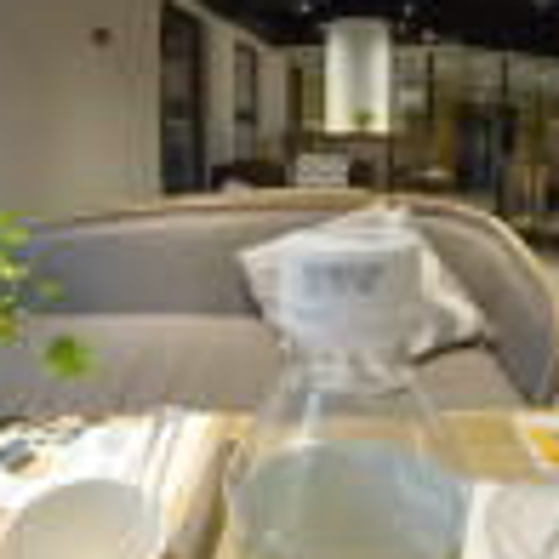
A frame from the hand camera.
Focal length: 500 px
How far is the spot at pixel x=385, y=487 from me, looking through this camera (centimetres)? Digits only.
8

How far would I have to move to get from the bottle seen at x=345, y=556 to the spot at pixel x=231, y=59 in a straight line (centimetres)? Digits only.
534

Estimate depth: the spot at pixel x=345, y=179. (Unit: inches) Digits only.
152

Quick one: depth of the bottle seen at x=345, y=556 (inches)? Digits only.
3

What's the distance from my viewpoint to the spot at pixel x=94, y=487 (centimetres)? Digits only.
22

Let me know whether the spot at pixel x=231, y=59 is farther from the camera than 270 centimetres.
yes

